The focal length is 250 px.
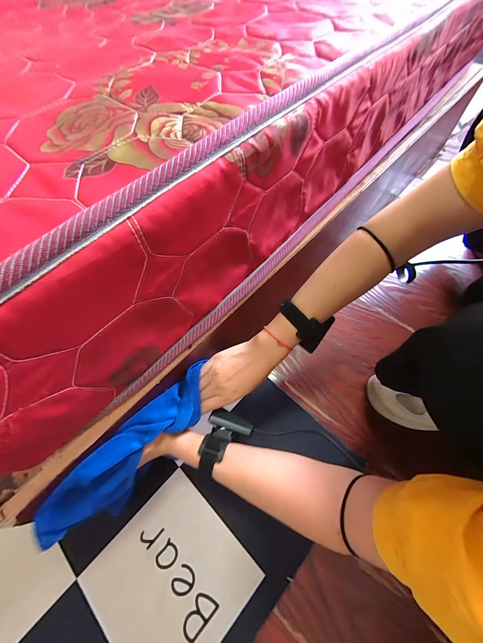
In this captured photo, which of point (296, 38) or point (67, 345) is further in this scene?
point (296, 38)

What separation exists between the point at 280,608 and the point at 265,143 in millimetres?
637

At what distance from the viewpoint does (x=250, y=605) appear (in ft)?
1.246

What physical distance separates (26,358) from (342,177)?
1.694ft

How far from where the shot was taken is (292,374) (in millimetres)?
559

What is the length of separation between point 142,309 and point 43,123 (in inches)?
8.90

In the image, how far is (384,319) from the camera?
607 mm

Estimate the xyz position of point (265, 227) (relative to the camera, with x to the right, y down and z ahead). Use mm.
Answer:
(34, -132, 344)

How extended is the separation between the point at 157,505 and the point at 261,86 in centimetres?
65.9

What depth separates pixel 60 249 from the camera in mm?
170

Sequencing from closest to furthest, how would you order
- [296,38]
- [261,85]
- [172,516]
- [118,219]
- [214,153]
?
1. [118,219]
2. [214,153]
3. [261,85]
4. [296,38]
5. [172,516]

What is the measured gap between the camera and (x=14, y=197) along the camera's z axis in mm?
198

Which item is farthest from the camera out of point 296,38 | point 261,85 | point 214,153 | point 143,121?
point 296,38

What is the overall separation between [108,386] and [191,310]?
13.0cm

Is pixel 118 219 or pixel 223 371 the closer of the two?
pixel 118 219

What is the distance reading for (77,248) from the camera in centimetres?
17.6

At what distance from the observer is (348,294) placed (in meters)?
0.325

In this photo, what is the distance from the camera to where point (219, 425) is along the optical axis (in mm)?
380

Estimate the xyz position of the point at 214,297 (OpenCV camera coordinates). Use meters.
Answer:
(-0.037, -0.034, 0.344)

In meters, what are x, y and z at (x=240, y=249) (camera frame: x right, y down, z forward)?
(-0.001, -0.097, 0.330)

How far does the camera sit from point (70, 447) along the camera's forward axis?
290 millimetres

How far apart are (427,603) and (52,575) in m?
0.551
